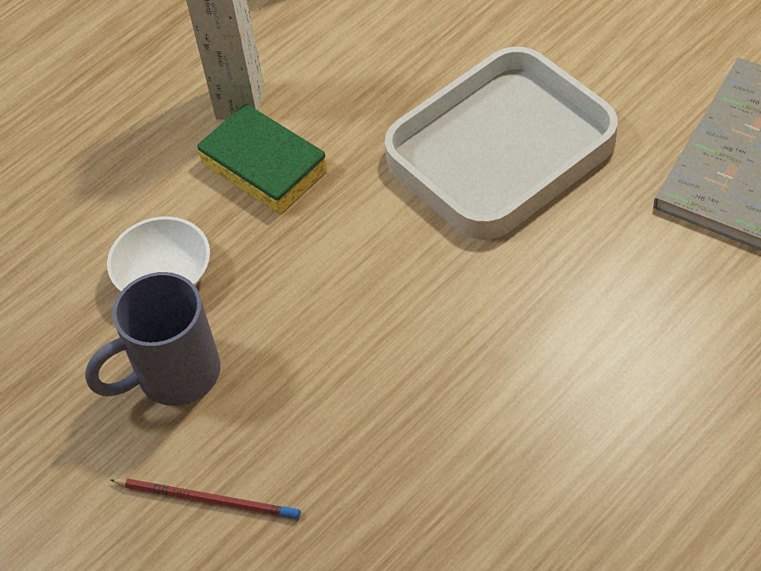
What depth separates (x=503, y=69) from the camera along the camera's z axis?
124.2cm

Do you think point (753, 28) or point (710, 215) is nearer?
point (710, 215)

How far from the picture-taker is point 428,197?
3.795 ft

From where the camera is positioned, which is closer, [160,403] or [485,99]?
[160,403]

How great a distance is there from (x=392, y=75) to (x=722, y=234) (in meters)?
0.335

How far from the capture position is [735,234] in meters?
1.121

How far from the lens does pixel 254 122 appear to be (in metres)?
1.201

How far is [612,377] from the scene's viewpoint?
1.057 metres

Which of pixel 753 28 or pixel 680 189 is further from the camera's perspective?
pixel 753 28

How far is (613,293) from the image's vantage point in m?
1.101

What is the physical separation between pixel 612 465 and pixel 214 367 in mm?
314

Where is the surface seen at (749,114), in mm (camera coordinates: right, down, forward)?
(318, -147, 1180)

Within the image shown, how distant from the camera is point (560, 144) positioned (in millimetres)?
1191

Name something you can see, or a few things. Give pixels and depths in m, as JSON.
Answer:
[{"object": "pencil", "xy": [210, 498], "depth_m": 1.014}, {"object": "mug", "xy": [162, 362], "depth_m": 1.018}]

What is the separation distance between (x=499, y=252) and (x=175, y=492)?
12.97 inches

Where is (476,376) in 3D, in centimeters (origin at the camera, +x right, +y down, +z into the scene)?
(7.5, 7.1, 106.6)

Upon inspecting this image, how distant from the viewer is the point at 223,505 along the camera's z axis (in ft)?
3.324

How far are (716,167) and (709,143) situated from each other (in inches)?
1.08
